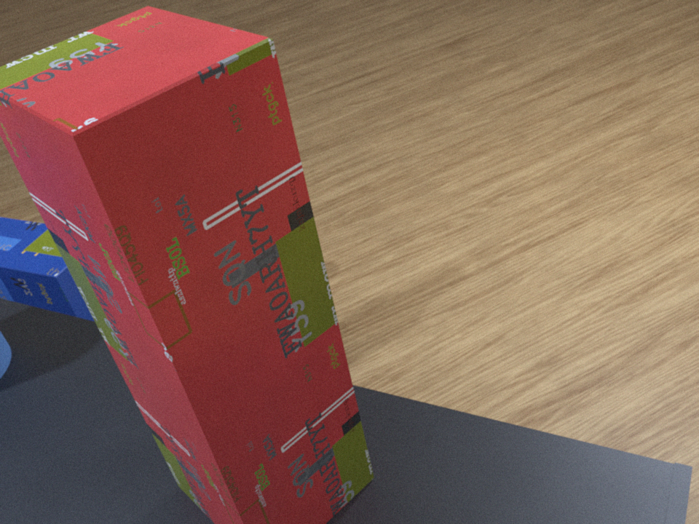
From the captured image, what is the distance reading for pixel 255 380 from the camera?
26.9 cm

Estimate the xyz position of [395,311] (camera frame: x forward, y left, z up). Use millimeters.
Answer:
(795, -51, -55)

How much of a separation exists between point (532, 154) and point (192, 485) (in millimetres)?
783

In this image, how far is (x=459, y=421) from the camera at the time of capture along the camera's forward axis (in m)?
0.373

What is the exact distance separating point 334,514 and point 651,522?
14.0 cm

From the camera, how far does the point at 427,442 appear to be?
36.6 centimetres

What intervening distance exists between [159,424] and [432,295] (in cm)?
52.1

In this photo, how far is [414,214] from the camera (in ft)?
3.070

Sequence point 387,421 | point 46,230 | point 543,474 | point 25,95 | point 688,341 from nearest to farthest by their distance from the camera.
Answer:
point 25,95
point 543,474
point 387,421
point 46,230
point 688,341

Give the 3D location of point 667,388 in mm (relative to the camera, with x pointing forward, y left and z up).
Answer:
(656, -287, -115)

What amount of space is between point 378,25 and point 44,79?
1.344 meters

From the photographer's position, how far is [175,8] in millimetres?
1800

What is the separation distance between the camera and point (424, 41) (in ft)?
4.532

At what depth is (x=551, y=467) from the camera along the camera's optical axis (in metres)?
0.344

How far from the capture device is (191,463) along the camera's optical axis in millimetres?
310

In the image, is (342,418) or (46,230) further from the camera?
(46,230)

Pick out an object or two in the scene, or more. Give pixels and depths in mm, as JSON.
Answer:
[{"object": "box", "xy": [196, 255], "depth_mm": 229}]

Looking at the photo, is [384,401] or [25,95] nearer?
[25,95]
